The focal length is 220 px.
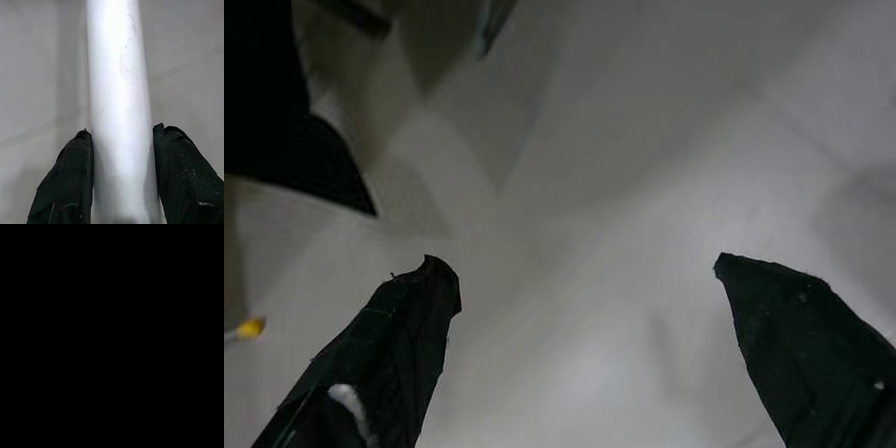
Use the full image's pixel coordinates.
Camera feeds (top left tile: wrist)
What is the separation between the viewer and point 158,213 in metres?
0.086

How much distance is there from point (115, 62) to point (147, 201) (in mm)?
59

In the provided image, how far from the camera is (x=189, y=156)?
7.3cm

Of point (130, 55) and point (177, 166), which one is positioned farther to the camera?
point (130, 55)

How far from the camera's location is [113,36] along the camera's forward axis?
4.04 inches

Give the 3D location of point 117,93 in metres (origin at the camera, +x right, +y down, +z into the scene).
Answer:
(0.002, -0.008, 0.094)

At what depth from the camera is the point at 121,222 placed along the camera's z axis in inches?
3.19

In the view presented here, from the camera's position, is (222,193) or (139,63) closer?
(222,193)

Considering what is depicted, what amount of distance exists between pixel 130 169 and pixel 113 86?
35 mm

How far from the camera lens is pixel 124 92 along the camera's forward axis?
0.310 feet

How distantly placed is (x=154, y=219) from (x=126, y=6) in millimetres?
96

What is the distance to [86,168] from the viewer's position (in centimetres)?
7.2

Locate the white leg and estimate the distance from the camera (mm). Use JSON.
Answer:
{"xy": [118, 82], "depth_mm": 96}

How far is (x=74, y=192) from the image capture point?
0.063m

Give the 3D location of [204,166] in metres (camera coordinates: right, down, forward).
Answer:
(0.029, 0.017, 0.070)

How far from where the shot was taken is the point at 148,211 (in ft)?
0.272

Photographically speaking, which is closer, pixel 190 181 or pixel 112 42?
pixel 190 181

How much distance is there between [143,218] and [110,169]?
0.021m
